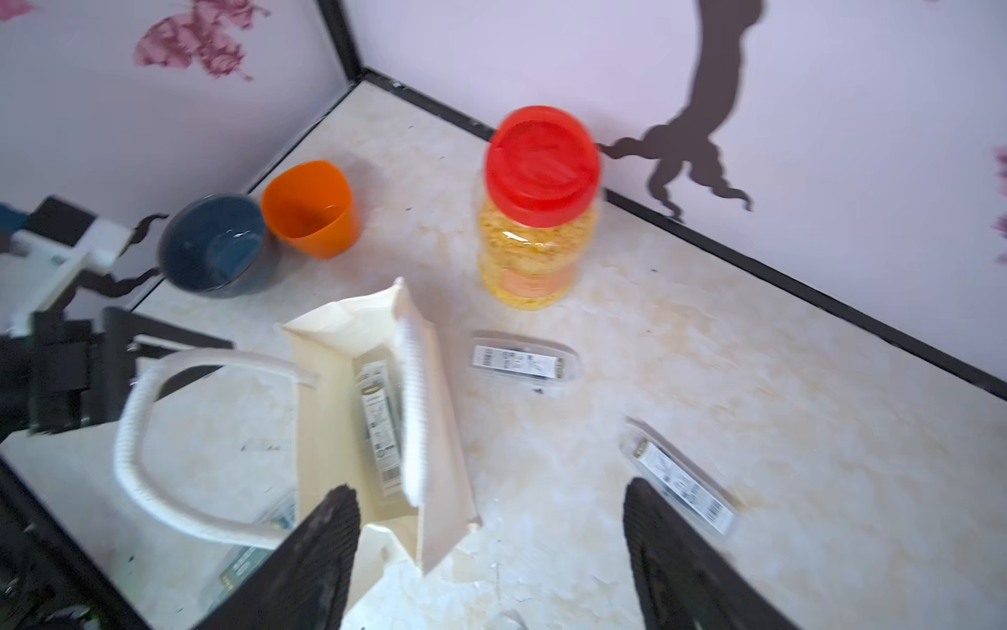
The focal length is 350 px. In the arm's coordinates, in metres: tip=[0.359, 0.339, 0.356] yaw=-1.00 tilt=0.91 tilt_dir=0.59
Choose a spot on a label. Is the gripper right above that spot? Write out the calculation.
Label: pixel (679, 482)
Spot straight below the gripper: (499, 493)
Error right in the image ≈ 0.203 m
Error up in the image ≈ 0.014 m
Image right, in the arm's axes = (cos(yaw), sin(yaw)) = (cos(-1.00), sin(-1.00)) = (0.540, -0.841)
Image up, in the arm's axes = (-sin(yaw), cos(yaw)) = (0.841, 0.540)
Move = error right · image right + error up · image up = 0.203 · (0.540, -0.841) + 0.014 · (0.841, 0.540) = (0.121, -0.163) m
Goal = tip + move = (0.359, 0.339) + (0.121, -0.163) = (0.480, 0.176) m
Length of the move = √(0.121² + (-0.163)²) = 0.203 m
Lined up (within 0.02 m)? 0.203 ≥ 0.02, so no
